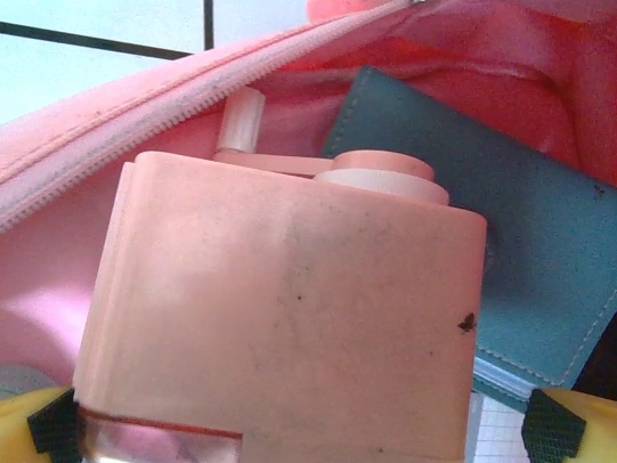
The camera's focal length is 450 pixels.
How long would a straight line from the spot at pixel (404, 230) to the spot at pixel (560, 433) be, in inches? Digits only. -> 1.9
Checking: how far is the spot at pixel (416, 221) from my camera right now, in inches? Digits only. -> 3.6
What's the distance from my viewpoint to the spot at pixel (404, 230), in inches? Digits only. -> 3.6
